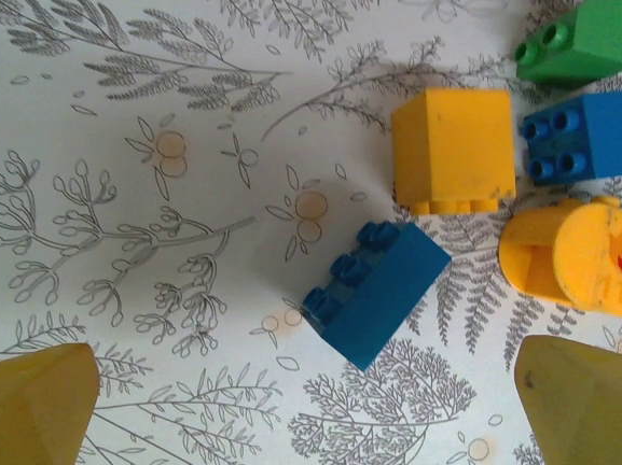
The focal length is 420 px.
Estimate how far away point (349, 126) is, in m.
0.169
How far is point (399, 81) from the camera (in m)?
0.174
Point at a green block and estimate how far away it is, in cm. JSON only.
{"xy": [590, 44], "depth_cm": 15.3}
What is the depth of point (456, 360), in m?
0.171
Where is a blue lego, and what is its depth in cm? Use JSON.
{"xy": [382, 279], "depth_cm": 13.5}
